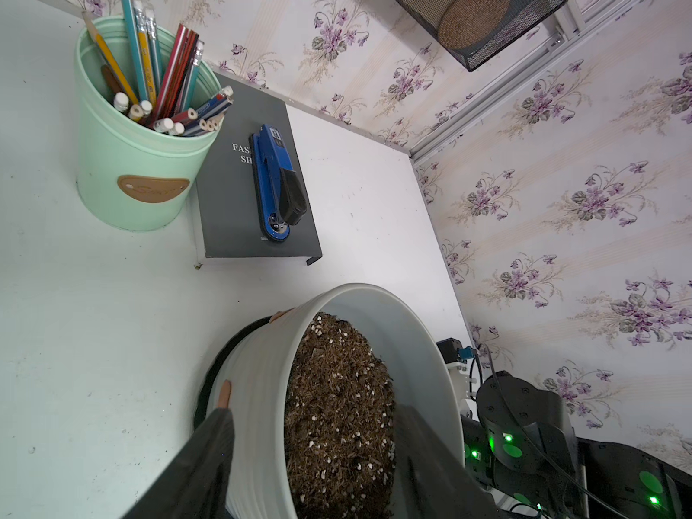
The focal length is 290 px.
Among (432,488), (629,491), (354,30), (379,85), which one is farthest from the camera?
(379,85)

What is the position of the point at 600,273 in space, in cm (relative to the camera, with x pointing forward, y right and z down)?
(65.3, 51.5, 2.6)

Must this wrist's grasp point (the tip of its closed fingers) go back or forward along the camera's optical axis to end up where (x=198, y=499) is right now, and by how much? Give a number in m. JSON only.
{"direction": "back", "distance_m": 0.030}

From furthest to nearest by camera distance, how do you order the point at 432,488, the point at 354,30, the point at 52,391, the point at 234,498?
1. the point at 354,30
2. the point at 52,391
3. the point at 234,498
4. the point at 432,488

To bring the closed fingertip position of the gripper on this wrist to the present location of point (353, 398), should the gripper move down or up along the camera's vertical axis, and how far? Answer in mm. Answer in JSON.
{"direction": "down", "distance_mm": 83}

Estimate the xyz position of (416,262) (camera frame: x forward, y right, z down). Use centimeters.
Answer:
(66.5, 15.1, 0.6)

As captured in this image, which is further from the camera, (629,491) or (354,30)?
(354,30)

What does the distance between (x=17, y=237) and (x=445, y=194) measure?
865mm

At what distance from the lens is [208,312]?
0.323 meters

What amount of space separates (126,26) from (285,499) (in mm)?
323

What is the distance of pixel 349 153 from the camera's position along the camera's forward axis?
2.072 ft

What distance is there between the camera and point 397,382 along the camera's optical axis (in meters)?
0.334

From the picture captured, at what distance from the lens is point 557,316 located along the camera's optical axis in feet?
2.290

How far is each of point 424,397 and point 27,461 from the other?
0.340 metres

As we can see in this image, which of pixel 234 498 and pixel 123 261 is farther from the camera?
pixel 123 261

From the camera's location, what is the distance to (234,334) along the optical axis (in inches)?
13.19

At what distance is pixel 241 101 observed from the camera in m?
0.416

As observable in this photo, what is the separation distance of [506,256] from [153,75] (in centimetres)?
78.1

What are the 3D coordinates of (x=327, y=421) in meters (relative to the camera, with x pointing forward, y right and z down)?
(0.270, -0.019, 0.140)

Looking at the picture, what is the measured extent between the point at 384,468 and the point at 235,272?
26.0 centimetres

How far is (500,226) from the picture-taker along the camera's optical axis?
2.531 feet

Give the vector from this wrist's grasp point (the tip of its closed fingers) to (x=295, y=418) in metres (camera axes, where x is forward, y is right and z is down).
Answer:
(0.153, -0.035, 0.079)

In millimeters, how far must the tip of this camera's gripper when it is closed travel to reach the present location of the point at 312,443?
180

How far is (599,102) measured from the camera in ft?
2.138

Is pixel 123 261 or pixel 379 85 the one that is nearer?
pixel 123 261

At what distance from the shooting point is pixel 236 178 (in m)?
0.364

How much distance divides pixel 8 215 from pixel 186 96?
190mm
